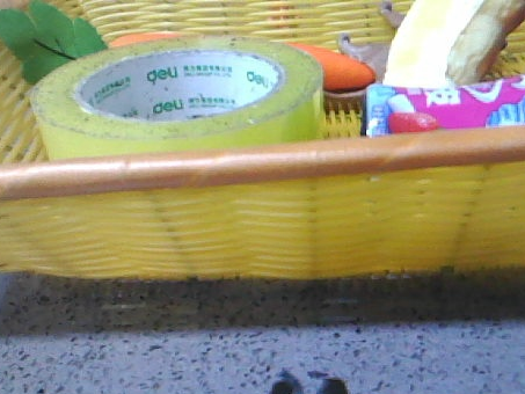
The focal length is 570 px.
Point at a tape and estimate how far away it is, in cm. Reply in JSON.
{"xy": [183, 95], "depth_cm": 26.5}
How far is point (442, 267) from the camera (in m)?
0.19
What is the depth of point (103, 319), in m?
0.20
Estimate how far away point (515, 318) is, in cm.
19.1
